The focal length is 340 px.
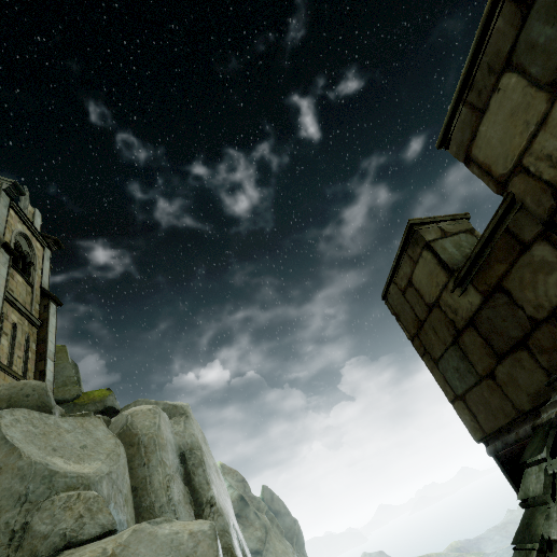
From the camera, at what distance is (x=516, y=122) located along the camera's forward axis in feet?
6.90

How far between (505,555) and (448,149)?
238 ft

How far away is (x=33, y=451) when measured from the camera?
9.19m

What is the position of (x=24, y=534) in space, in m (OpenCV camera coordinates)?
(-5.45, 5.56, 7.71)

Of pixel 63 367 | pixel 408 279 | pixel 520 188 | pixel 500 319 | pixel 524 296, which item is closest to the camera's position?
pixel 520 188

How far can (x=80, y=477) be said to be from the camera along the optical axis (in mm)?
9044

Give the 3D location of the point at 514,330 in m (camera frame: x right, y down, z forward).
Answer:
(1.82, 0.40, 2.51)

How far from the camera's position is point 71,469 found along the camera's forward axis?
925 centimetres

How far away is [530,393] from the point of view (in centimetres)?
252

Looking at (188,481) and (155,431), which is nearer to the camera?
(155,431)

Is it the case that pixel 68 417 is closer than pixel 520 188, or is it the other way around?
pixel 520 188

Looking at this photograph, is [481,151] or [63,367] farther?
[63,367]

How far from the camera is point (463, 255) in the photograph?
3177 millimetres

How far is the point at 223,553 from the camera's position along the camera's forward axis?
43.2ft

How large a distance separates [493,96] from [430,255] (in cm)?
145

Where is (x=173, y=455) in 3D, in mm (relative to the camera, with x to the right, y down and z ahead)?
(-4407, 7611, 14939)

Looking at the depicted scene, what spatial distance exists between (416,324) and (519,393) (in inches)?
52.0

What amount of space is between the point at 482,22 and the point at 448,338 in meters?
2.56

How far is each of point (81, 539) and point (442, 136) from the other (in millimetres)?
9967

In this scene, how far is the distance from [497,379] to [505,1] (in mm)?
2697

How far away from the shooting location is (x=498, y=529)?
239 ft

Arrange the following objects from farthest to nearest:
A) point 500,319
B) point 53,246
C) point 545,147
point 53,246
point 500,319
point 545,147

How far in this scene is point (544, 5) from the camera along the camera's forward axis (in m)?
1.80
